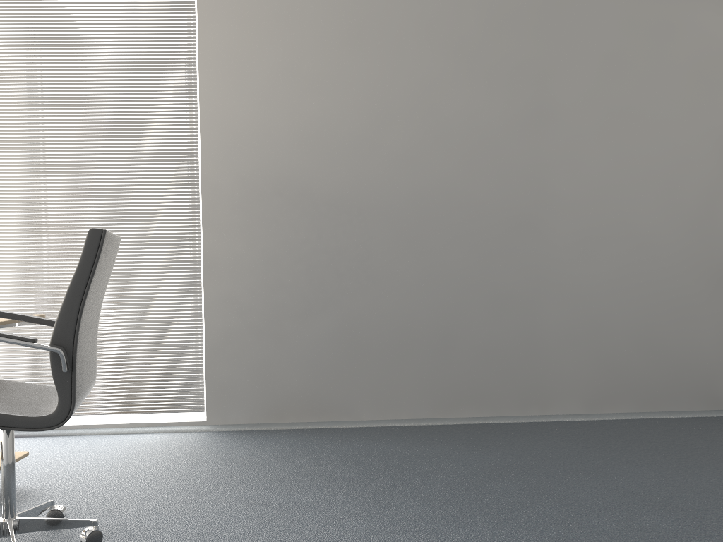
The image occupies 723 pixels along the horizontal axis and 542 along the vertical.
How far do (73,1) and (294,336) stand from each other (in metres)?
2.27

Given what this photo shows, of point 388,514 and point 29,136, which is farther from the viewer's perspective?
point 29,136

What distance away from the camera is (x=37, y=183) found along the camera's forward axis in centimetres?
355

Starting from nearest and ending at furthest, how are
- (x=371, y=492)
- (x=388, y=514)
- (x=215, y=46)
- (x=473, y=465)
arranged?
(x=388, y=514), (x=371, y=492), (x=473, y=465), (x=215, y=46)

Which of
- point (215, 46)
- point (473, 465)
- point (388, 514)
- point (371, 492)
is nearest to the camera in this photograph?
point (388, 514)

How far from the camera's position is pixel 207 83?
3516mm

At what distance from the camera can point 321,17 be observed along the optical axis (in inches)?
139

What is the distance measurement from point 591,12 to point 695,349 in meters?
2.04

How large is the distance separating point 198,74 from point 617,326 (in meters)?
2.84

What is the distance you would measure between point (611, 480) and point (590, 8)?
2591 mm

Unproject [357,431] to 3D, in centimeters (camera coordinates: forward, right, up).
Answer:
(345, -2, -88)

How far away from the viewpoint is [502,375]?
3596mm

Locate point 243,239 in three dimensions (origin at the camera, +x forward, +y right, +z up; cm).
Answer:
(353, -66, 18)

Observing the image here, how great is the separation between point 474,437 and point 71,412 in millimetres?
2092

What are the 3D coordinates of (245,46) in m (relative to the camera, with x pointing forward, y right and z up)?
(3.52, -0.65, 1.26)

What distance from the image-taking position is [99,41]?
356 centimetres

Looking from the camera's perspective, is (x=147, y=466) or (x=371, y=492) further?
(x=147, y=466)

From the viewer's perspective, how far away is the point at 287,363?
355cm

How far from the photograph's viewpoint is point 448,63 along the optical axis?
357 centimetres

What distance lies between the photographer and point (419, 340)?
358cm

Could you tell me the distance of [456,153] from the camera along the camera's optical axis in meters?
3.57

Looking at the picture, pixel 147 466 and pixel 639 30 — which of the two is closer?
pixel 147 466

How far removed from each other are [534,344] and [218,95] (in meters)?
2.29
